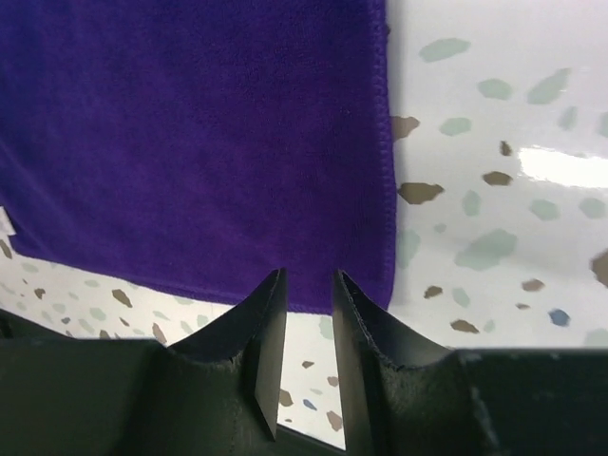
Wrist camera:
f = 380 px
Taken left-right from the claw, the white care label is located 24.6 centimetres left.
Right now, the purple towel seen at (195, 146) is 9.3 centimetres from the gripper tips.
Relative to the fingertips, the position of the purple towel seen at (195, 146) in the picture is higher.
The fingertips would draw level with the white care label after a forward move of 11.2 centimetres.
